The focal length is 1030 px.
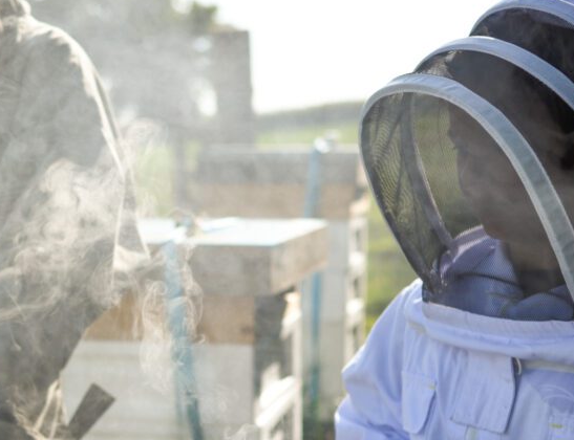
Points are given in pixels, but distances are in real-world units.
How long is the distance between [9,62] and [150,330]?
0.82 metres

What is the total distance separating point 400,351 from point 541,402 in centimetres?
30

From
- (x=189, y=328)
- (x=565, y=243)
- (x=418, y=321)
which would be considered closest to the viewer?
(x=565, y=243)

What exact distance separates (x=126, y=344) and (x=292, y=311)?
54 cm

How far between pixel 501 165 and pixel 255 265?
43.1 inches

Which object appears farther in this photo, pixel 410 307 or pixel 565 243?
pixel 410 307

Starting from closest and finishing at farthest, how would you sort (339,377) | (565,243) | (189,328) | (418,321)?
(565,243) → (418,321) → (189,328) → (339,377)

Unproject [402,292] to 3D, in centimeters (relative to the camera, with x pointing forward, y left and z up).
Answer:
(191, -21, -13)

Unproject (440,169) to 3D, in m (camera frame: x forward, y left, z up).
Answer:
(1.77, -0.25, 0.08)

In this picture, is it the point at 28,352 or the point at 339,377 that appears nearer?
the point at 28,352

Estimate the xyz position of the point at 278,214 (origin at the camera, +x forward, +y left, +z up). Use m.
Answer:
(5.71, 0.05, 0.03)

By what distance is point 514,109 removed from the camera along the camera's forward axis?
5.05 feet

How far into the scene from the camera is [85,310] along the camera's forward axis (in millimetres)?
2006

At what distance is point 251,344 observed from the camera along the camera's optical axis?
2.59m

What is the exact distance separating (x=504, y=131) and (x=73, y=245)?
34.9 inches

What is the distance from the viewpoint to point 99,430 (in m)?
2.73

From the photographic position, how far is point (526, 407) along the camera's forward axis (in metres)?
1.62

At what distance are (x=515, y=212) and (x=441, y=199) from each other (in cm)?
22

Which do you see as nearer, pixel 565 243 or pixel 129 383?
pixel 565 243

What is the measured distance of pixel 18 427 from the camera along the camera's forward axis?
1.98 metres

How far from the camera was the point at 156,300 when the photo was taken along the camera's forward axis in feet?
8.32

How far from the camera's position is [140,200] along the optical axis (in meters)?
2.57

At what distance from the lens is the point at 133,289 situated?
8.17 ft
